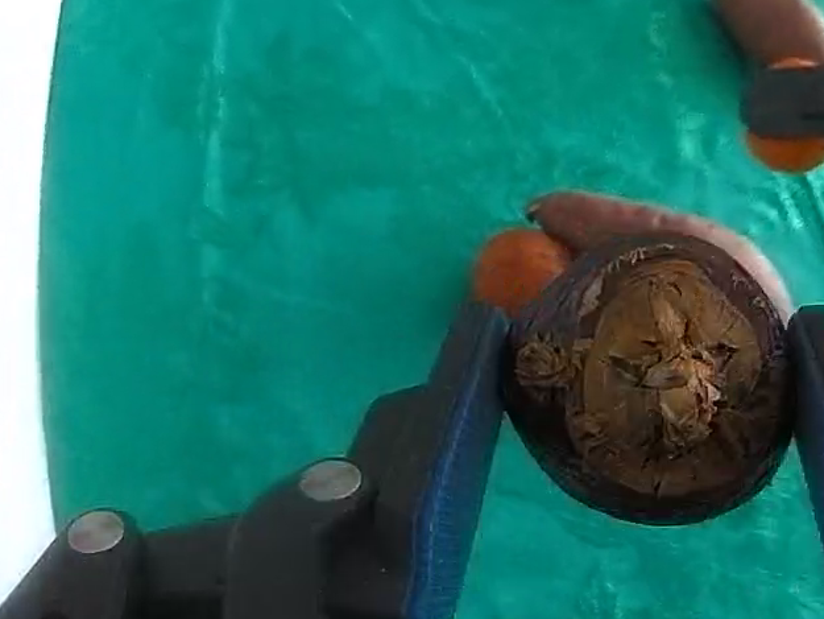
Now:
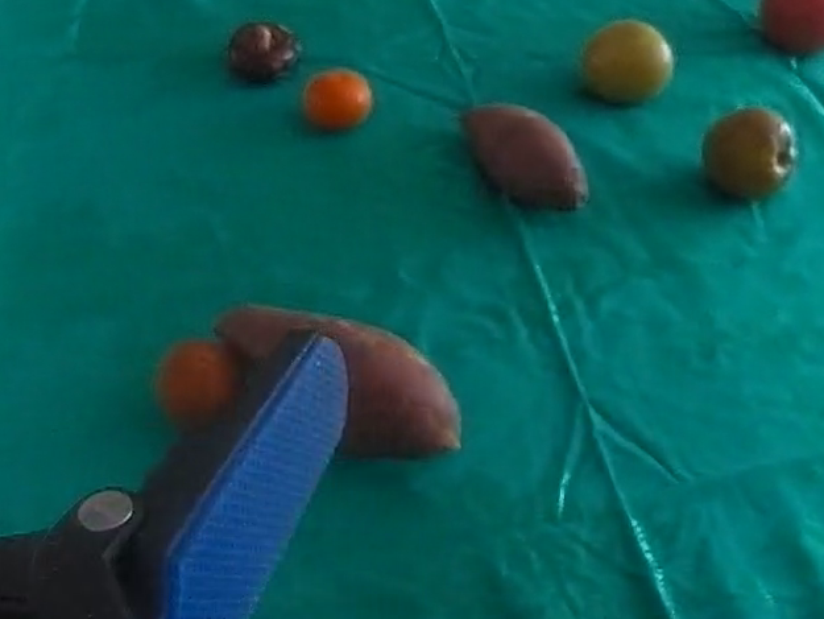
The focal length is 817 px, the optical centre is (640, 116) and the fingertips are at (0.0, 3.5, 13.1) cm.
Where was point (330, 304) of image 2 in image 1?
[618, 180]
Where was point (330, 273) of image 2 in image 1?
[613, 144]
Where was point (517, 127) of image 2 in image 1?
[775, 0]
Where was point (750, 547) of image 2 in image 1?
out of view
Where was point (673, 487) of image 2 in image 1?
out of view
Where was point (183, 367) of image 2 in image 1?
[507, 256]
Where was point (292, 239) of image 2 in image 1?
[563, 101]
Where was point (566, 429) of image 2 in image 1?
out of view
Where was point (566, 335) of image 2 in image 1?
out of view
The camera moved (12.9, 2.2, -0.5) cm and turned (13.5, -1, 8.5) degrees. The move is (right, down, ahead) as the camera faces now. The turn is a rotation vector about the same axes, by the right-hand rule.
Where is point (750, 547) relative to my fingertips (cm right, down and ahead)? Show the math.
In image 1: out of view, so can't triangulate
Depth by eye ~ 25.5 cm
Right of the camera ~ 3.8 cm
Down from the camera ~ 15.0 cm
Offset = (right, down, depth) - fingertips = (3.8, 15.0, 25.5) - (0.0, 3.5, 13.1) = (3.8, 11.5, 12.4) cm
Between the fingers? no
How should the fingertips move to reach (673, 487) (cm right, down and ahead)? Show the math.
In image 1: out of view, so can't triangulate
Depth by eye ~ 27.0 cm
Right of the camera ~ 1.1 cm
Down from the camera ~ 13.2 cm
Offset = (right, down, depth) - fingertips = (1.1, 13.2, 27.0) - (0.0, 3.5, 13.1) = (1.1, 9.7, 13.9) cm
Between the fingers? no
